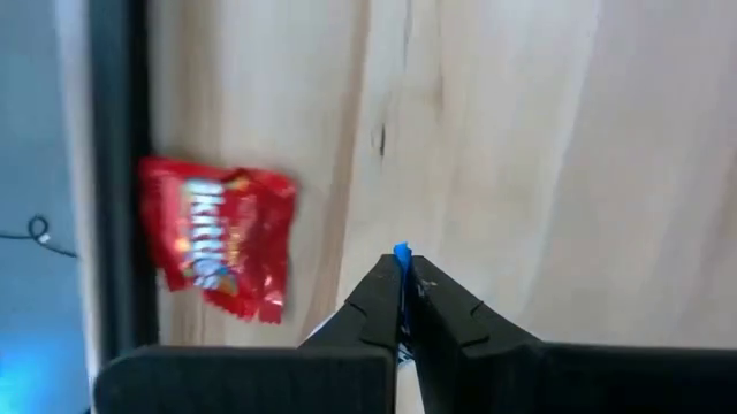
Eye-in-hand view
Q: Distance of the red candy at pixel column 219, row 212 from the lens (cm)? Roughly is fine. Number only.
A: 16
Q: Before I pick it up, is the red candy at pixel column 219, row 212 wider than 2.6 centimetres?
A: yes
